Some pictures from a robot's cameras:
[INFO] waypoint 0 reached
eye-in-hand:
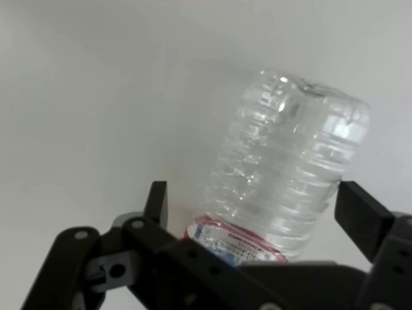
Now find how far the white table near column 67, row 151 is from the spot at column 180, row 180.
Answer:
0.078 meters
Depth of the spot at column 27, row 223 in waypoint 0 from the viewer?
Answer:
0.220 meters
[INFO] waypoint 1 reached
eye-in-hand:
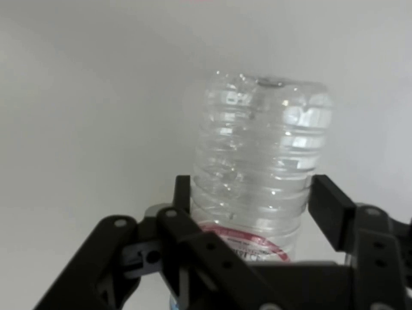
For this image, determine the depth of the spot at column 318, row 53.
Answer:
0.187 meters
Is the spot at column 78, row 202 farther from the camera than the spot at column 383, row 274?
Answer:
yep
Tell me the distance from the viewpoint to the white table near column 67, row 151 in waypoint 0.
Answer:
0.207 meters
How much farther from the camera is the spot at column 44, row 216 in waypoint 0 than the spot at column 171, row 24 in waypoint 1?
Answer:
0.032 meters
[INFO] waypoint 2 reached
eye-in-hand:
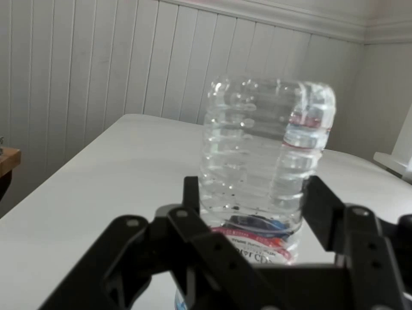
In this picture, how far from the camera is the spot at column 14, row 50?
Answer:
1.258 meters
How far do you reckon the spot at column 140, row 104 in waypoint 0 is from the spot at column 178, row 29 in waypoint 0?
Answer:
0.051 meters
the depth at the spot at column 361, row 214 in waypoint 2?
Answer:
0.123 meters
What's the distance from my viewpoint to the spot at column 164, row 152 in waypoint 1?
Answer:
0.201 meters
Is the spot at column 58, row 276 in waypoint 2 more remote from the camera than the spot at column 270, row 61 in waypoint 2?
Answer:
nope
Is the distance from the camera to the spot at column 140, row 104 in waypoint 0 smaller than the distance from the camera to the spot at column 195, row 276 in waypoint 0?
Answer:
nope
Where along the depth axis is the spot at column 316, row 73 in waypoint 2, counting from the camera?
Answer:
1.415 meters
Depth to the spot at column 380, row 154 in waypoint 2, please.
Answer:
1.009 meters
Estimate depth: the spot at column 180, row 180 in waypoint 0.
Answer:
0.207 meters
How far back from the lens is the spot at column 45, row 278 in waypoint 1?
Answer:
0.222 meters
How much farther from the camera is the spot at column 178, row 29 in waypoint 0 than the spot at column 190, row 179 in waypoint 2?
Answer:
0.031 meters
